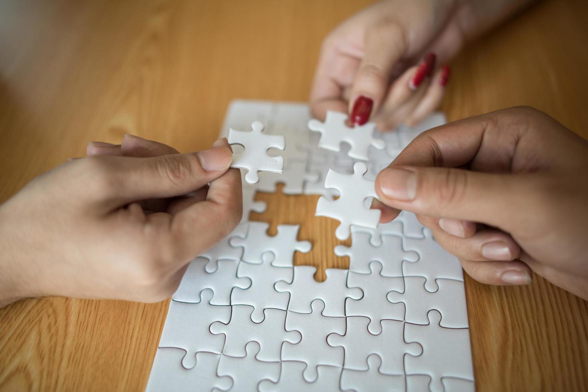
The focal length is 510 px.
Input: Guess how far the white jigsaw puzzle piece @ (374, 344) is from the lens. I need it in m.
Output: 0.191 metres
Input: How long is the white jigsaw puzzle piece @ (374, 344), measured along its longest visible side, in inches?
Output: 1.4 inches
